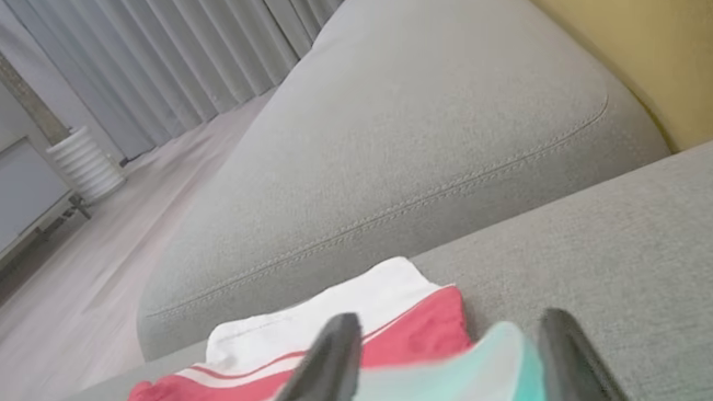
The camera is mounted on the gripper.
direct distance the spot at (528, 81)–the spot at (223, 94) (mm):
3561
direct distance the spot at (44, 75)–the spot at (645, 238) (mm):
4174
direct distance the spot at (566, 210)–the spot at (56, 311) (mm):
2093
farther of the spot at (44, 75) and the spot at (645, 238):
spot at (44, 75)
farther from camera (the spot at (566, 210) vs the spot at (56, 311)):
spot at (56, 311)
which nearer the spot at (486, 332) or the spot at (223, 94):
spot at (486, 332)
